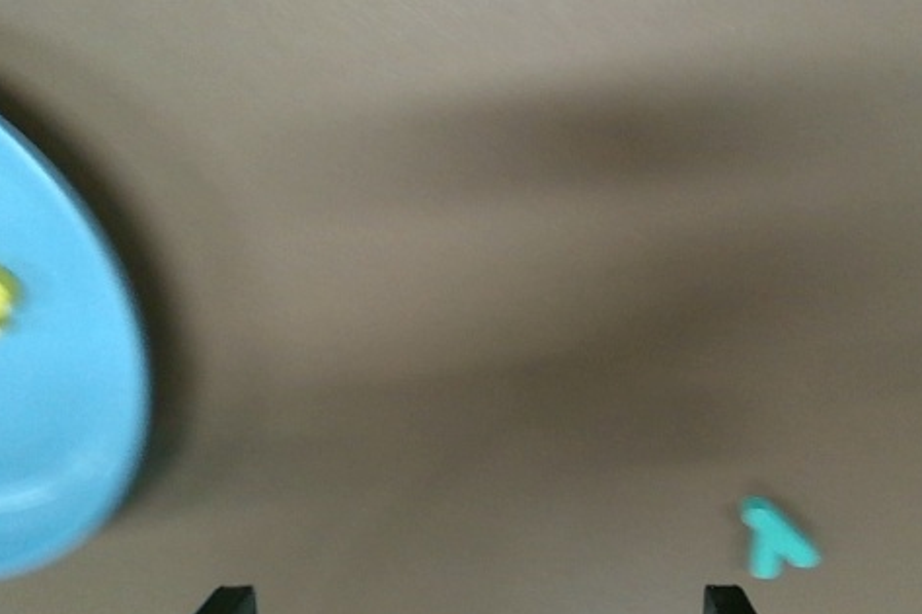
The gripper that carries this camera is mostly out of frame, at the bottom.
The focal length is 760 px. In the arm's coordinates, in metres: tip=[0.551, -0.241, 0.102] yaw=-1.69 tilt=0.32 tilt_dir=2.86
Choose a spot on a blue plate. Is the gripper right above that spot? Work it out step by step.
Blue plate: pixel (24, 357)
Going straight down, the gripper lands at: (517, 372)
Error right in the picture ≈ -0.171 m
Error up in the picture ≈ 0.009 m
Picture right, in the arm's axes = (cos(yaw), sin(yaw)) = (cos(-1.69), sin(-1.69)) = (-0.119, -0.993)
Picture up, in the arm's axes = (-sin(yaw), cos(yaw)) = (0.993, -0.119)
Move = error right * picture right + error up * picture up = -0.171 * (-0.119, -0.993) + 0.009 * (0.993, -0.119) = (0.029, 0.169) m
Goal = tip + move = (0.551, -0.241) + (0.029, 0.169) = (0.580, -0.072) m
Distance to move = sqrt(0.029^2 + 0.169^2) = 0.171 m
Lined up (within 0.02 m)? 0.171 >= 0.02, so no
